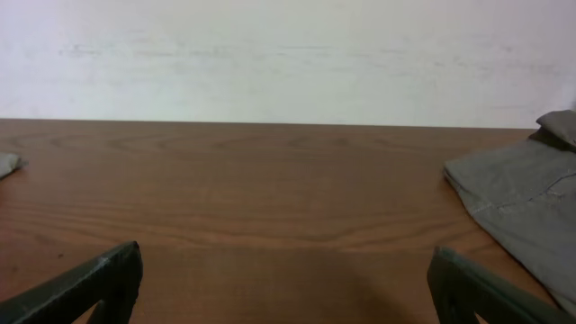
Q: Determine whether the grey fabric at x=513, y=181 is within 30 cm of the end-effector fingertips. True or false?
A: false
